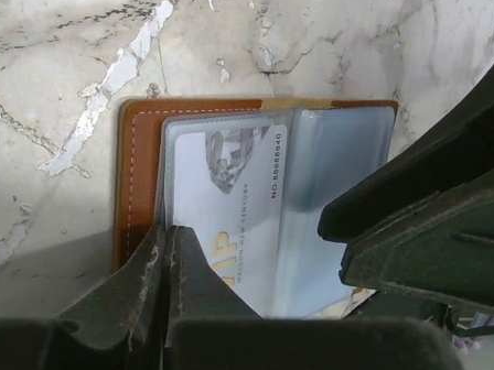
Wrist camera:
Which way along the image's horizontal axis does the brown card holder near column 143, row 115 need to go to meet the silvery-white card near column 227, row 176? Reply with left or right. right
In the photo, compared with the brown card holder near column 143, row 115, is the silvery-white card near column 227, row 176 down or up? down
